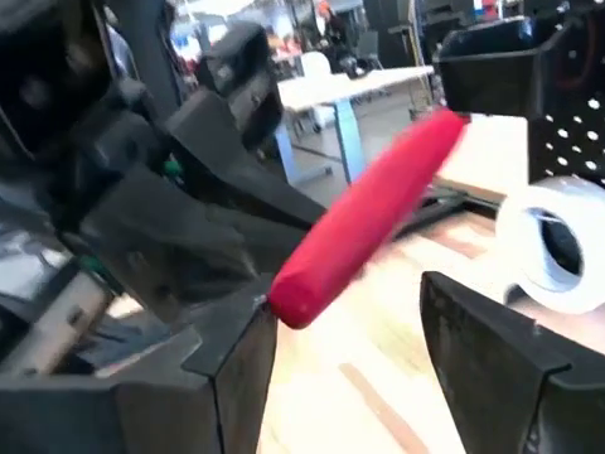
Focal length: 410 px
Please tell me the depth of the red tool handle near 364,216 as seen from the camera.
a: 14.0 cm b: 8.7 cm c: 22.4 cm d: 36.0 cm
b
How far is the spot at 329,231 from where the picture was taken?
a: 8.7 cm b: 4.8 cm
a
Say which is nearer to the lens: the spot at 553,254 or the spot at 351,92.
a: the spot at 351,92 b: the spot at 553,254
b
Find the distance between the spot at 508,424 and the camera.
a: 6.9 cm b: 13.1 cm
a
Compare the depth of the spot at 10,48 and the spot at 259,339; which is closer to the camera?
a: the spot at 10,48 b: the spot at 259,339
b
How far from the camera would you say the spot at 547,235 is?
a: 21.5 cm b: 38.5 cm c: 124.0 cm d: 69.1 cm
b
